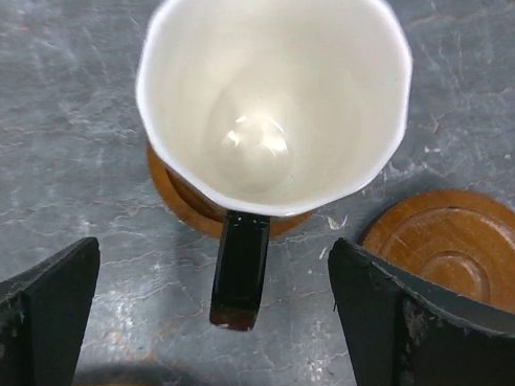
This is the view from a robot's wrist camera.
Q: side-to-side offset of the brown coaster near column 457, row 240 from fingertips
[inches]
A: right 5.3 inches
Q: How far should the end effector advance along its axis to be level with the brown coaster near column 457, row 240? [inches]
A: 1.7 inches
